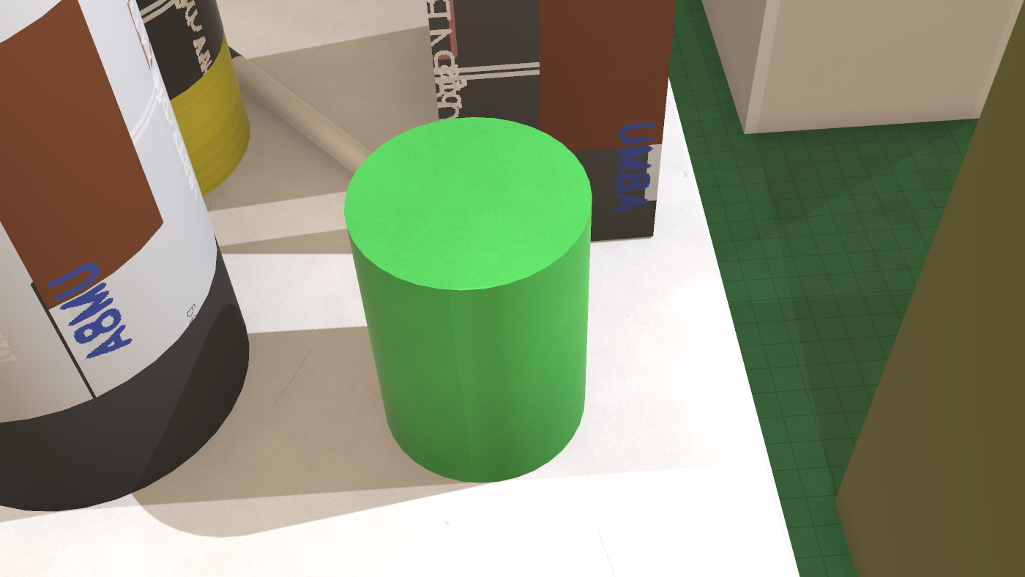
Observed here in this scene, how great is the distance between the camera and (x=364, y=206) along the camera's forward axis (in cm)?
23.8

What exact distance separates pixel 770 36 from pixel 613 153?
117.0 cm

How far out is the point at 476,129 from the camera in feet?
0.83

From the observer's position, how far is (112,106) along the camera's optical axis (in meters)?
0.22

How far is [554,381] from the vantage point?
0.844ft

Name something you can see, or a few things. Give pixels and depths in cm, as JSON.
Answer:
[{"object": "pen", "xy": [299, 113], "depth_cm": 36.5}]

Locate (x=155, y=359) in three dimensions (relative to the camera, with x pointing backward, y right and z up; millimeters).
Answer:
(-256, -85, -17)

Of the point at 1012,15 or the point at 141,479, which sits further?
the point at 1012,15

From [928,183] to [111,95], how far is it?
1392 mm

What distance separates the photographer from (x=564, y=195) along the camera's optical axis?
0.783ft

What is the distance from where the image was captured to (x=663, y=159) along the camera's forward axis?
0.36 m

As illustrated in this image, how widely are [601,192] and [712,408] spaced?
0.07 meters

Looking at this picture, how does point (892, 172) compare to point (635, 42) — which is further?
point (892, 172)

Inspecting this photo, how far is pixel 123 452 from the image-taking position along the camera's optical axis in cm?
26.7

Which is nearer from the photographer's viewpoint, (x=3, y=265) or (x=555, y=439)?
(x=3, y=265)

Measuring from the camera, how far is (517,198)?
0.24 metres

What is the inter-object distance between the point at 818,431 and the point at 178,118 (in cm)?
99.3

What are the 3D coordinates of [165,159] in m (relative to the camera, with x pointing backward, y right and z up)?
(-0.240, -0.077, 0.029)
